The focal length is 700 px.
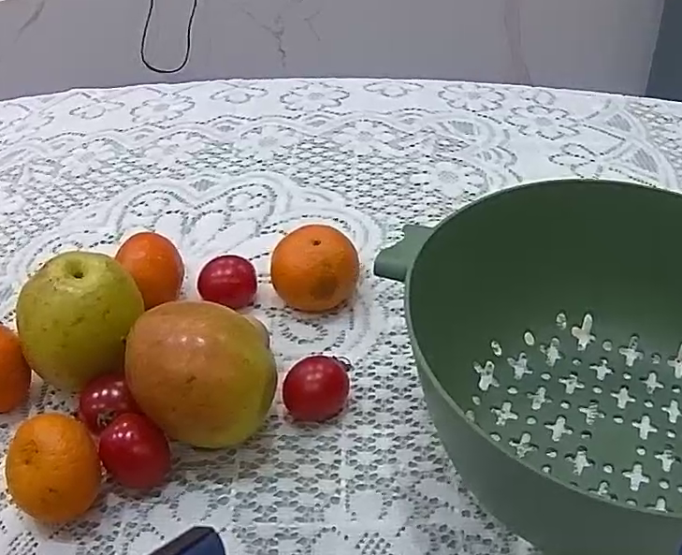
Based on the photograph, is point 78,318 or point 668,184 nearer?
point 78,318

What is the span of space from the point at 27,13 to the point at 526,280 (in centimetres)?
172.0

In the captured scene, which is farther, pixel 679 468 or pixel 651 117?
pixel 651 117

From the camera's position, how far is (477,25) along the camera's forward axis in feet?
5.205

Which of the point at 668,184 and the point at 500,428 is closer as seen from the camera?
the point at 500,428

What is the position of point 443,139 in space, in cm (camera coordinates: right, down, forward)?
(7.8, -10.9, 54.2)

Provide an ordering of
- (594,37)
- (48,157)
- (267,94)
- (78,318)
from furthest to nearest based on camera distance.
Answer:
(594,37) > (267,94) > (48,157) > (78,318)

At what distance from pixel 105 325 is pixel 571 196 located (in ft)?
0.741

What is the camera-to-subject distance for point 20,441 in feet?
0.890

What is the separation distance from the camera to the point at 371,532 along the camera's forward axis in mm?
271

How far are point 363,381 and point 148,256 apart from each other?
13.0 centimetres

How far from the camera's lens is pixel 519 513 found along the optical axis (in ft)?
0.704

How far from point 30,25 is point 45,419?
168.9 cm

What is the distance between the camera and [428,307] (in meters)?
0.289

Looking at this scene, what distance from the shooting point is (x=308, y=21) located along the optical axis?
1.613 meters

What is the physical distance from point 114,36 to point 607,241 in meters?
1.610

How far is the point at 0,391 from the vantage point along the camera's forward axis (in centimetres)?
31.6

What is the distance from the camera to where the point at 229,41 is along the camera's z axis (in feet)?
5.418

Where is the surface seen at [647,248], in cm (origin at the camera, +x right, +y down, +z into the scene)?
(15.2, -1.7, 32.9)

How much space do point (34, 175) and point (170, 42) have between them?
1240mm

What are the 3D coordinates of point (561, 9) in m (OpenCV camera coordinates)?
(0.500, -0.655, 1.538)

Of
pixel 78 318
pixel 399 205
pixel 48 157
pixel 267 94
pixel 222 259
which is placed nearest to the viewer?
pixel 78 318

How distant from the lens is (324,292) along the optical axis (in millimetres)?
364
